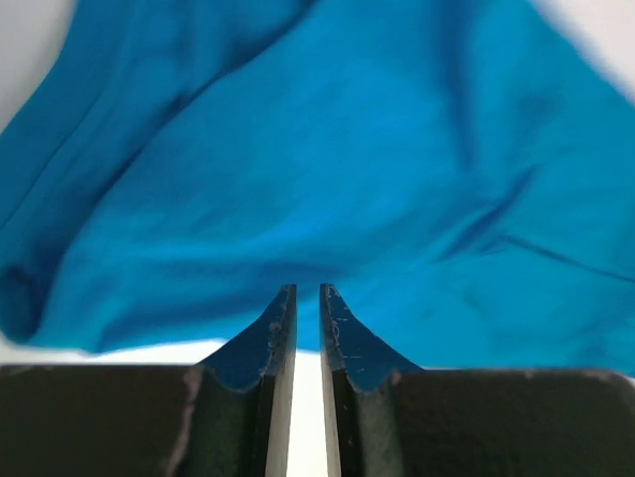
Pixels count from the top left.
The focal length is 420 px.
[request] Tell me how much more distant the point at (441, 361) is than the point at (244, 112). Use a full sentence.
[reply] Subtracting the depth of the point at (244, 112) from that of the point at (441, 361) gives 14.7 cm.
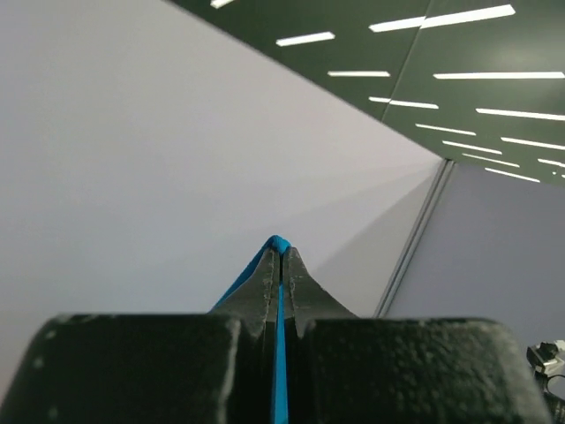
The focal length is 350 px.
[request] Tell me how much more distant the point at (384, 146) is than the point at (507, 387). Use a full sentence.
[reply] Subtracting the depth of the point at (507, 387) from that of the point at (384, 146) gives 89.1 cm.
